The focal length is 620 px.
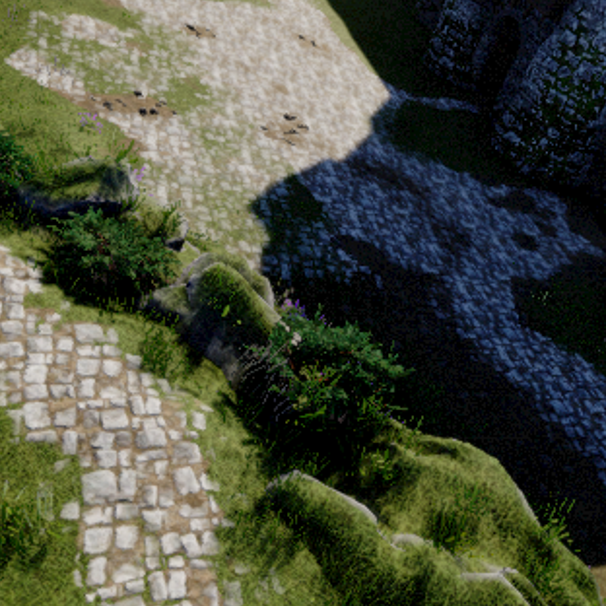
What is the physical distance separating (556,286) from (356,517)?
1469cm

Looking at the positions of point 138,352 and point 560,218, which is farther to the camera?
point 560,218

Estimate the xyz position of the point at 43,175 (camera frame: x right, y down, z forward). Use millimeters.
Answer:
(-4763, -2252, 12687)

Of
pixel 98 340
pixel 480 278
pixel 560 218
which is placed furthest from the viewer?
pixel 560 218

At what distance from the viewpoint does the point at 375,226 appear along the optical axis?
19327 mm

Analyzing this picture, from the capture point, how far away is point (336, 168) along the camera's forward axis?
2136 cm

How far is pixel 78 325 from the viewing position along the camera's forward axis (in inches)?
397

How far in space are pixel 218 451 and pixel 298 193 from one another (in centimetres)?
1170

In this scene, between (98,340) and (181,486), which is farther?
(98,340)

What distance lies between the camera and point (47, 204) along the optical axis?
12080mm

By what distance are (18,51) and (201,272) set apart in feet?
46.1

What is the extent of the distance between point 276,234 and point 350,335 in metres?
7.31

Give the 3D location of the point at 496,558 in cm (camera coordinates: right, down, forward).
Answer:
(281, 372, 837)

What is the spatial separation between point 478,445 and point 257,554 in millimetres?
7439

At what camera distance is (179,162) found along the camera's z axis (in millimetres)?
18883

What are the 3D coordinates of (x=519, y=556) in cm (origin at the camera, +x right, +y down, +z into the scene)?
(321, 376, 848)

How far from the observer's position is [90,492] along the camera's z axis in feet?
26.2

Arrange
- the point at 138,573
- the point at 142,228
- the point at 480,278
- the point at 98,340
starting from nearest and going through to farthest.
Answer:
the point at 138,573
the point at 98,340
the point at 142,228
the point at 480,278

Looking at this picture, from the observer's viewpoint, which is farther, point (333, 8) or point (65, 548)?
point (333, 8)

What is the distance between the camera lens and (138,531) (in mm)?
7703

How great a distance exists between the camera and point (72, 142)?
686 inches

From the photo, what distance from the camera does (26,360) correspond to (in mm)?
9248

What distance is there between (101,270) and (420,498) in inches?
257
